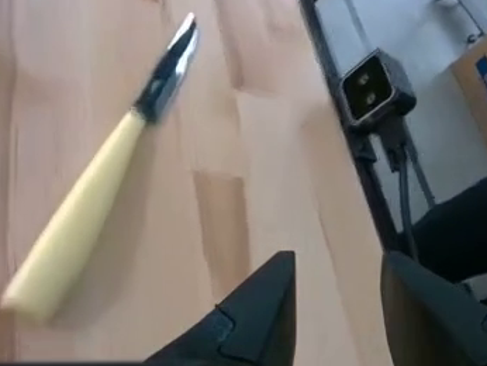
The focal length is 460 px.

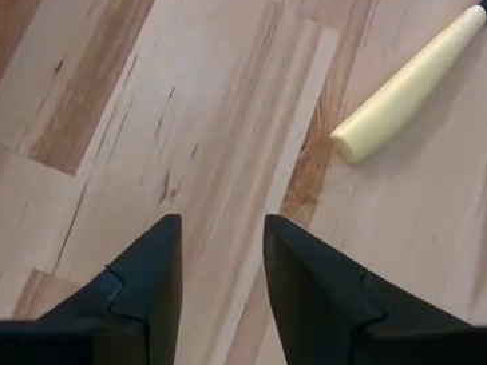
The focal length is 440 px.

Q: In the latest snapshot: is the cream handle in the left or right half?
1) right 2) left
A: 1
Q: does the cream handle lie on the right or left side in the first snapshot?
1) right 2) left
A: 2
